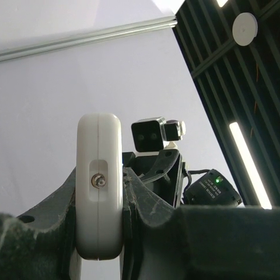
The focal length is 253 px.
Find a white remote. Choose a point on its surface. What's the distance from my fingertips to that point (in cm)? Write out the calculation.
Where the fingertips would meet: at (104, 171), depth: about 14.9 cm
White remote: at (98, 152), depth: about 9.2 cm
Forward = object depth - fingertip depth = 9.2 - 14.9 = -5.7 cm
Right of the fingertips: about -0.1 cm
Down from the fingertips: about -1.4 cm
Distance = sqrt(forward^2 + right^2 + down^2) = sqrt((-5.7)^2 + (-0.1)^2 + (-1.4)^2) = 5.9 cm
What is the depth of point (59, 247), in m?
0.065
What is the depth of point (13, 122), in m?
0.828
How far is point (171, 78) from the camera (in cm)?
98.5
